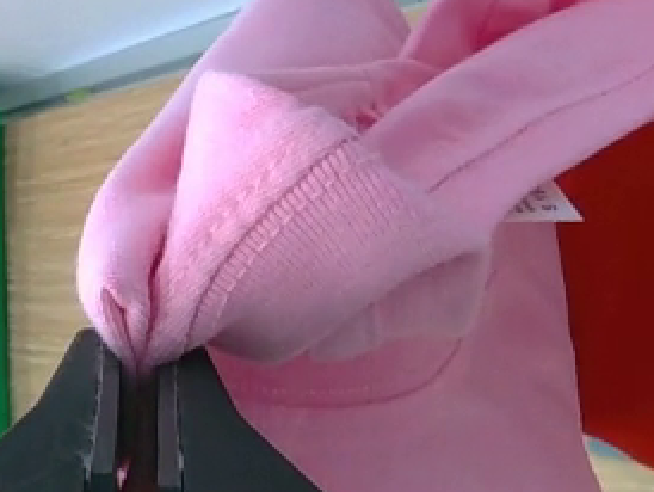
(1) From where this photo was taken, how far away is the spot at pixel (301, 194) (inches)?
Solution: About 4.9 in
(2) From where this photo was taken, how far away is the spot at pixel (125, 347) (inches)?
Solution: About 4.7 in
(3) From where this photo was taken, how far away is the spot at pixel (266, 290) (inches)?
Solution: About 5.0 in
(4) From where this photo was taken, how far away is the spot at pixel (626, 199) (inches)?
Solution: About 13.1 in
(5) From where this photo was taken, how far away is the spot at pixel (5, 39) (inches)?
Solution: About 27.3 in
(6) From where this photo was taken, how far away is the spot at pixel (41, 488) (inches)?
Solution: About 3.0 in
